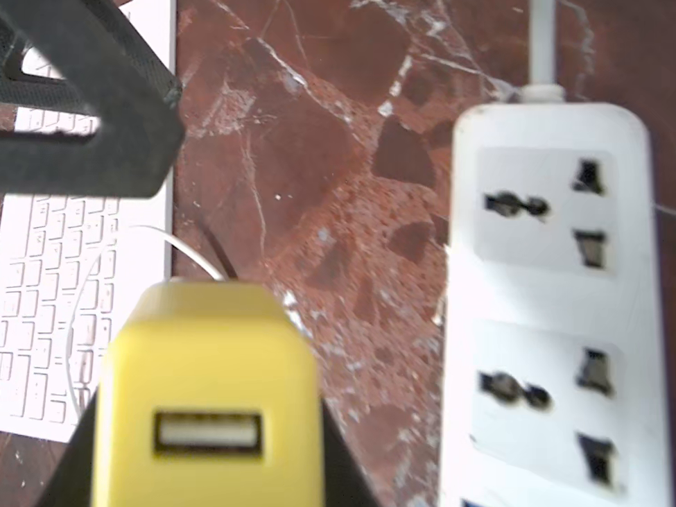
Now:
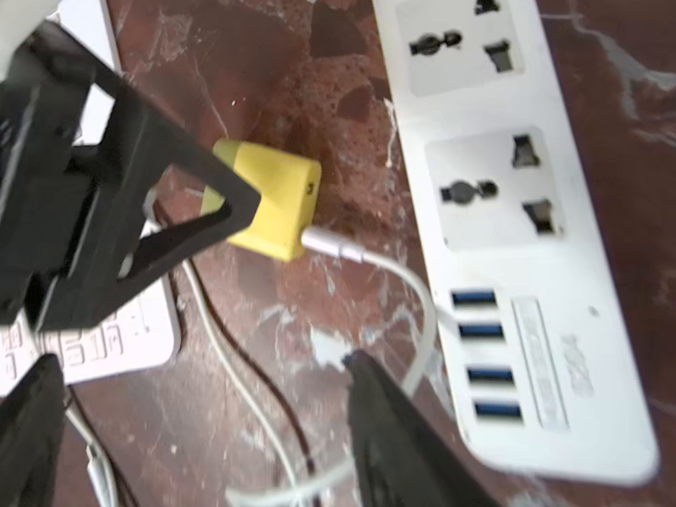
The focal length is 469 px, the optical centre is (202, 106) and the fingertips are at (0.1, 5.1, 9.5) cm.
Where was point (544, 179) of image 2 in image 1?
[613, 415]
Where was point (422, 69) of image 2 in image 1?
[493, 229]
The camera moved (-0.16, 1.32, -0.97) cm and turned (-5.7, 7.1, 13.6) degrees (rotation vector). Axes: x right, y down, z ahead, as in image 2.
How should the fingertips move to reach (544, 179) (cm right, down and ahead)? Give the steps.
Match in image 1: (613, 415)
Lens distortion: small, but non-square pixels can throw off triangulation
Depth ≈ 14.5 cm
Right of the camera ≈ 10.6 cm
Down from the camera ≈ 2.1 cm
From the fingertips = (right, down, depth) − fingertips = (10.6, 2.1, 14.5) − (0.1, 5.1, 9.5) = (10.5, -3.0, 5.0) cm
Between the fingers? no
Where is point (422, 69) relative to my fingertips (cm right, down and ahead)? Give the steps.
Match in image 1: (493, 229)
Lens distortion: small, but non-square pixels can throw off triangulation
Depth ≈ 16.7 cm
Right of the camera = (x − centre x) × depth ÷ focal length = (422 − 202) × 16.7 ÷ 469 = 7.8 cm
Down from the camera = (y − centre y) × depth ÷ focal length = (69 − 106) × 16.7 ÷ 469 = -1.3 cm
From the fingertips = (right, down, depth) − fingertips = (7.8, -1.3, 16.7) − (0.1, 5.1, 9.5) = (7.7, -6.4, 7.2) cm
Between the fingers? no
